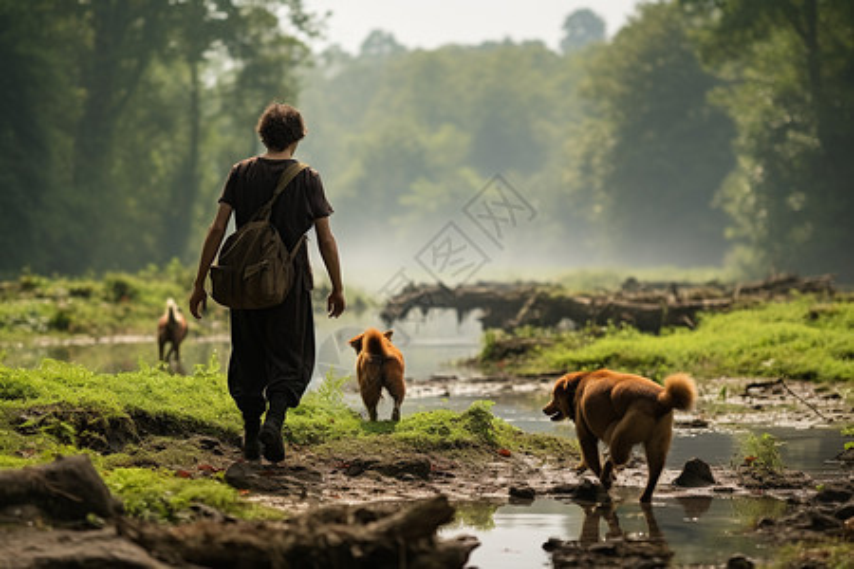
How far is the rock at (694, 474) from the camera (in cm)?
1787.5
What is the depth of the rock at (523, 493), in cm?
1693.7
